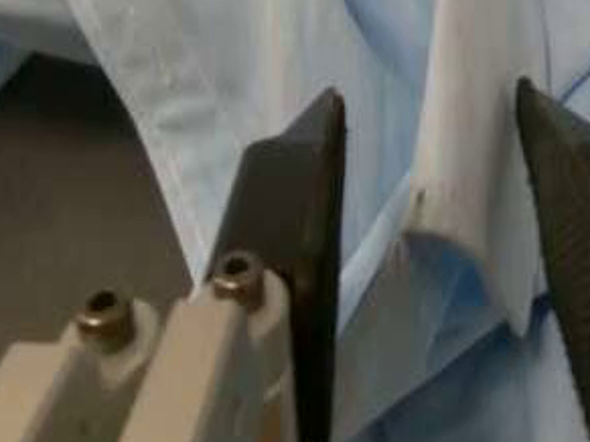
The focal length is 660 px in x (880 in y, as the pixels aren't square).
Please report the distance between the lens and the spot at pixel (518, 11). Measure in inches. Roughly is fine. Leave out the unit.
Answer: 6
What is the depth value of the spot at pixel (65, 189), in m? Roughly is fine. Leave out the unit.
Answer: 0.29
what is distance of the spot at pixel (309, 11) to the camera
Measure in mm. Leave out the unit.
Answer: 174
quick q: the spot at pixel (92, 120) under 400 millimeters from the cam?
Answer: yes
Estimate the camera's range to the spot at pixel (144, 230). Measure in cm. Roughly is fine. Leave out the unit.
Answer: 28
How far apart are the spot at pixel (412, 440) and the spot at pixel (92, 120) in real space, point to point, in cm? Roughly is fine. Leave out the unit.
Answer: 18
